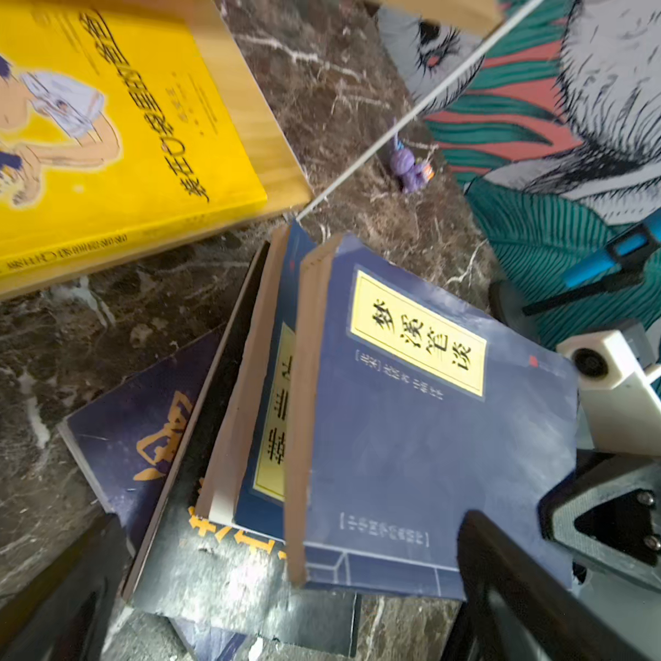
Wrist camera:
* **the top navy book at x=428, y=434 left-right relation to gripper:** right
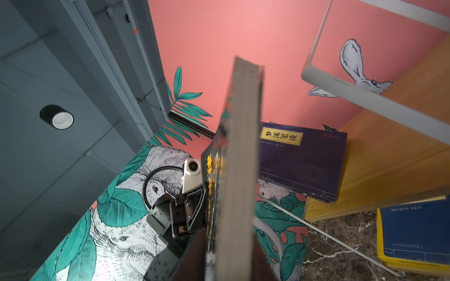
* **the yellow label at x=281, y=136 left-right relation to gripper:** right
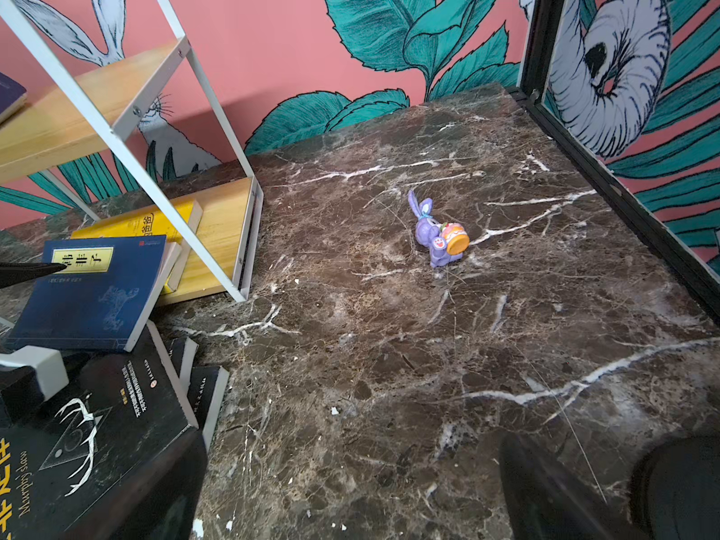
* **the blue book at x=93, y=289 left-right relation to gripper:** left
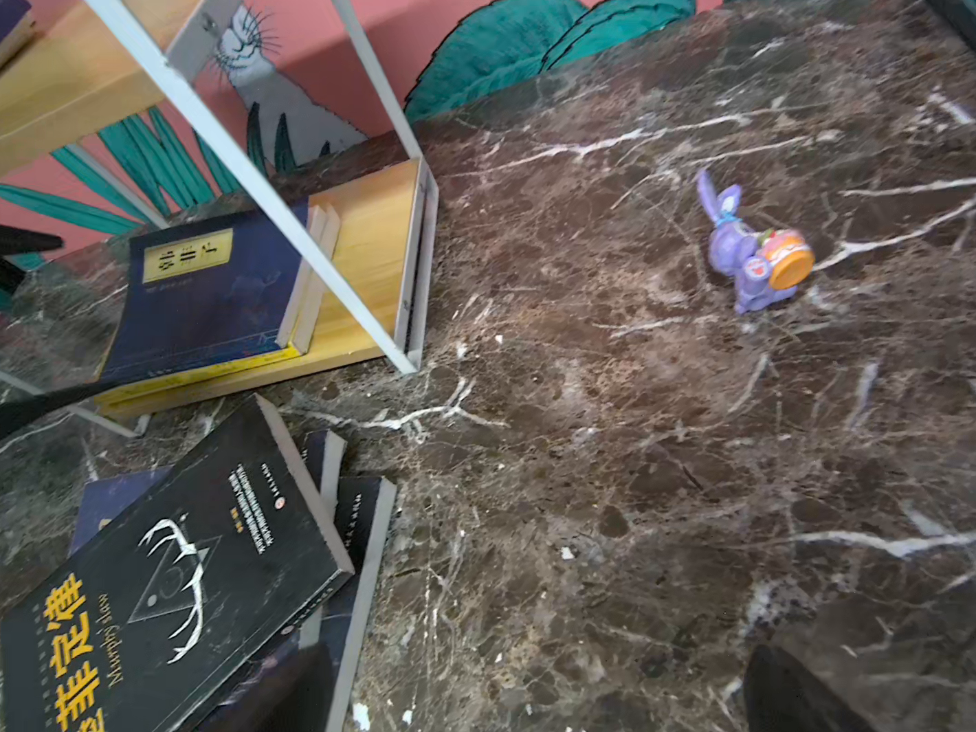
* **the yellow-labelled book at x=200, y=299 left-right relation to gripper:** left
